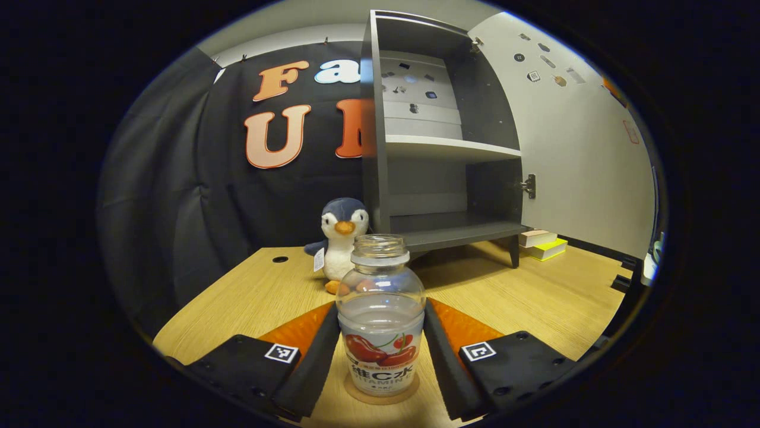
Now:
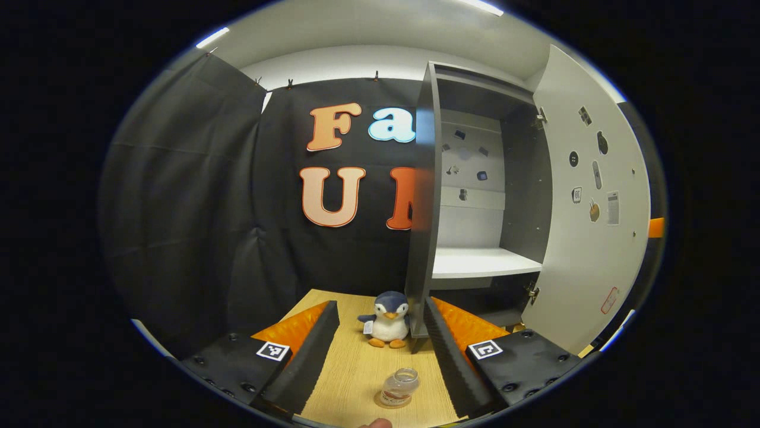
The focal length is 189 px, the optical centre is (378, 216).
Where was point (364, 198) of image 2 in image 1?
[310, 132]
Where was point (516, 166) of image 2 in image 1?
[464, 84]
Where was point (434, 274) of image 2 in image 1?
[389, 136]
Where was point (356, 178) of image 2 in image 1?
[301, 114]
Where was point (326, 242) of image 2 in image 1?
[272, 189]
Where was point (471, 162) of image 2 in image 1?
[417, 84]
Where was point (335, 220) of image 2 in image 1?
[280, 158]
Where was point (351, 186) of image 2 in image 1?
[296, 122]
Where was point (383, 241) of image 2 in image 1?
[333, 174]
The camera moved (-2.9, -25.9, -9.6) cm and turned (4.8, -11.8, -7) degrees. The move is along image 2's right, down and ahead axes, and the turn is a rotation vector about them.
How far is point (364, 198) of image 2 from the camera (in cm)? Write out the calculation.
Same point in image 1: (310, 132)
Lens distortion: too large to triangulate
Depth by eye ≈ 84.6 cm
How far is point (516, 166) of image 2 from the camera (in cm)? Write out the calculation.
Same point in image 1: (464, 84)
Lens distortion: too large to triangulate
Depth by eye ≈ 54.2 cm
